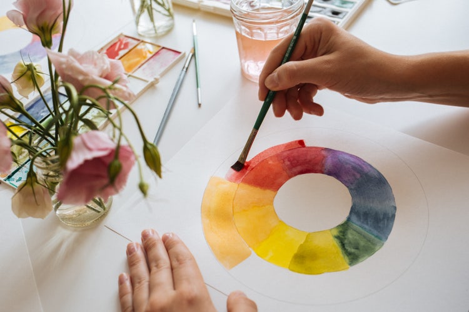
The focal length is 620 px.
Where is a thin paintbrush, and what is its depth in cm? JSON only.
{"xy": [173, 98], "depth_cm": 70.9}
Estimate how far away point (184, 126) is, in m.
0.684
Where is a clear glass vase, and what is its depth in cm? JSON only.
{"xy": [67, 210], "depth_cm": 60.1}
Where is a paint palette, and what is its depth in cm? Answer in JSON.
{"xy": [141, 57], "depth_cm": 76.7}
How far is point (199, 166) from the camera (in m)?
0.639
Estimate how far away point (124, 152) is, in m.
0.433
